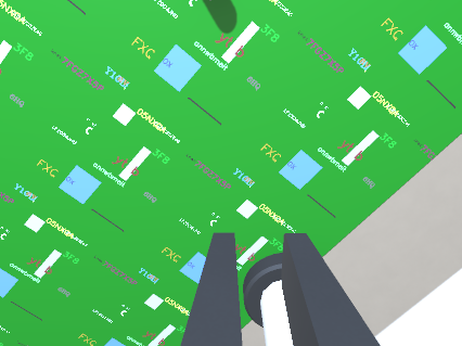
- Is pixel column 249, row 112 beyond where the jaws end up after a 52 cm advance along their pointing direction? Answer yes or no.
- no
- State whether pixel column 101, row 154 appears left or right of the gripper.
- left
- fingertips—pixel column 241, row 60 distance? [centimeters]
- around 26.9 cm
